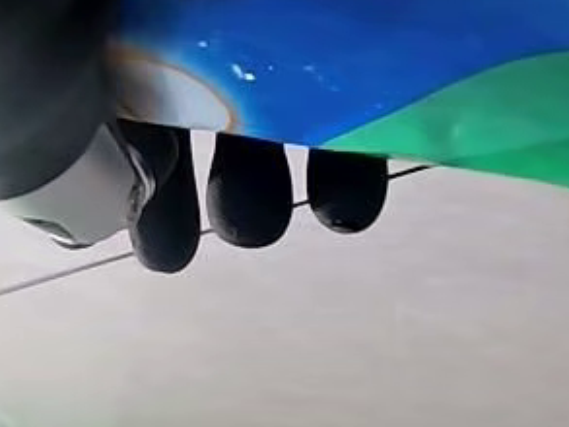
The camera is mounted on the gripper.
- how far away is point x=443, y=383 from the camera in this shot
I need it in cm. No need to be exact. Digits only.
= 84
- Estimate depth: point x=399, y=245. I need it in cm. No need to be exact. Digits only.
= 64
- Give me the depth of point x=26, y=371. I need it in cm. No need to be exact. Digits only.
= 90
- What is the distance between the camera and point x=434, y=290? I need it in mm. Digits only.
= 696
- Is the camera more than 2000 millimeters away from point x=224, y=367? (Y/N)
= N.
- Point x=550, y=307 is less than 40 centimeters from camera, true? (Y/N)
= N.
